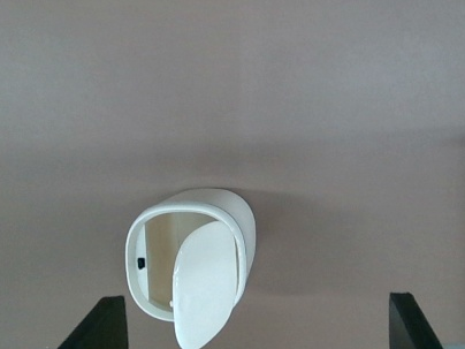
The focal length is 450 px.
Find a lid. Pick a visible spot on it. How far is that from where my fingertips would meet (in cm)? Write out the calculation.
Where the fingertips would meet: at (262, 291), depth ≈ 15.5 cm
Lid: at (205, 271), depth ≈ 47.4 cm
Forward = object depth − fingertip depth = 47.4 − 15.5 = 31.9 cm
Right of the fingertips ≈ -8.1 cm
Down from the fingertips ≈ 8.8 cm
Distance = √(forward² + right² + down²) = √(31.9² + (-8.1)² + 8.8²) = 34.1 cm
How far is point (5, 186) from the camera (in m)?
0.633
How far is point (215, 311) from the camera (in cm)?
44.3
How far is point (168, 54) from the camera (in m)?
0.606
